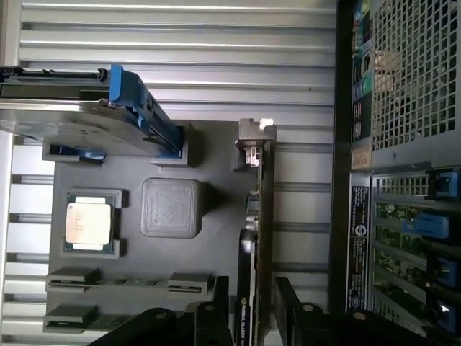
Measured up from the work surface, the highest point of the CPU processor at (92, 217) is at 0.022 meters.
